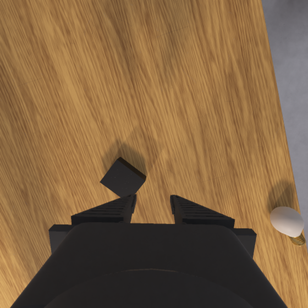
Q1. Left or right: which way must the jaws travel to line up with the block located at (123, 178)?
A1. From what I can see, left.

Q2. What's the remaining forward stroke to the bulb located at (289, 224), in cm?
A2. Close to 4.8cm.

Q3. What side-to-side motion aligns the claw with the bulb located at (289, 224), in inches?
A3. Roughly 6.9in to the right.

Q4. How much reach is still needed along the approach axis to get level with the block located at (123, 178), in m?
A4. Approx. 0.068m.

